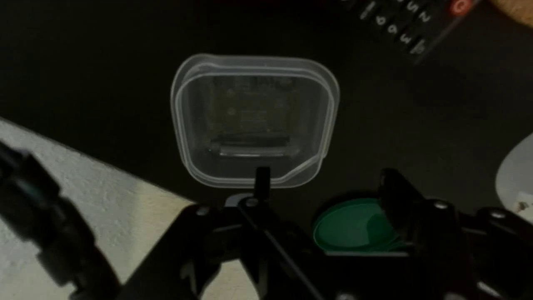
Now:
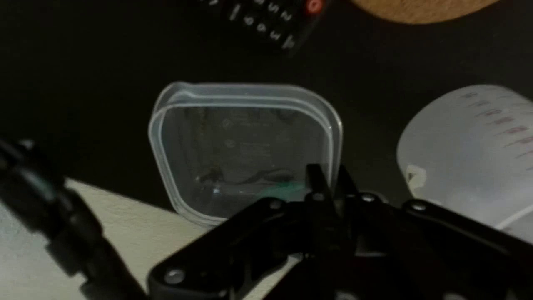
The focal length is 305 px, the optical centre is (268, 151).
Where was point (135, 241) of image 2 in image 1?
hidden
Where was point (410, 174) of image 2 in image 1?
[522, 203]
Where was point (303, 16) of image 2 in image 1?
[444, 18]
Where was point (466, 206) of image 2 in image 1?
out of view
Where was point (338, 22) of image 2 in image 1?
[472, 26]
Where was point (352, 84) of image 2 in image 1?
[467, 97]
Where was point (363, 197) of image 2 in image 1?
on the gripper
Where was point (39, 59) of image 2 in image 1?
[138, 52]
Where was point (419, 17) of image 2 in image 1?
out of view
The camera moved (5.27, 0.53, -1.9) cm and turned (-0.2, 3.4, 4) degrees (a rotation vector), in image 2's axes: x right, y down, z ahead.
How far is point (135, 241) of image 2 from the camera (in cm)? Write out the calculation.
In image 1: hidden, so can't triangulate
Depth by eye ≈ 31.6 cm
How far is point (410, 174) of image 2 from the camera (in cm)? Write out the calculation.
In image 1: (522, 203)
Lens distortion: small
Without the rotation = (522, 203) rotated by (0.2, -3.4, -4) degrees = (495, 183)
Disparity in x = 495 - 410 = 85 px
Pixels from centre = 495 - 268 = 227 px
Depth = (focal length * move right - pixels from centre * move ahead) / disparity = (305 * 5.27 - 227 * (-1.9)) / 85 = (1607.35 - (-431.3)) / 85 = 2038.65 / 85 = 24.0 cm
